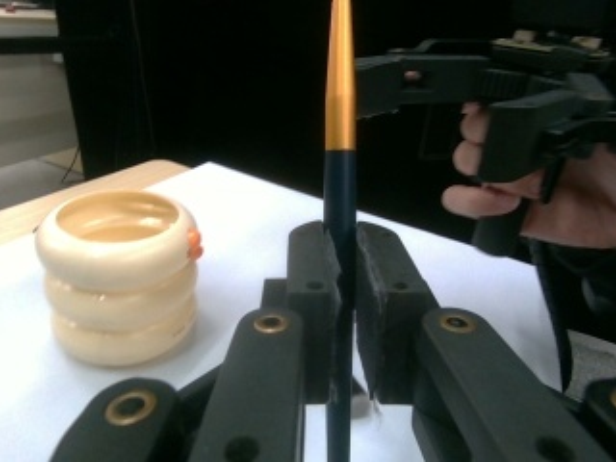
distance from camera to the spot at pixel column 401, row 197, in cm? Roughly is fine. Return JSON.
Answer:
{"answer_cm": 104}
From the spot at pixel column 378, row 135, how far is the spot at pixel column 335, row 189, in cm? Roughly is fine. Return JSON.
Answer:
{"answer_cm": 96}
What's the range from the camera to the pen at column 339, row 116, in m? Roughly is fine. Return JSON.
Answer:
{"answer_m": 0.09}
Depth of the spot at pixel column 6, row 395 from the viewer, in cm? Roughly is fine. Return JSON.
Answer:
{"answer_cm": 26}
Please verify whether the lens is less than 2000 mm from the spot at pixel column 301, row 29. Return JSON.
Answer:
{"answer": true}
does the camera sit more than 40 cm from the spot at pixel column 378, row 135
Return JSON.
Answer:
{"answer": true}
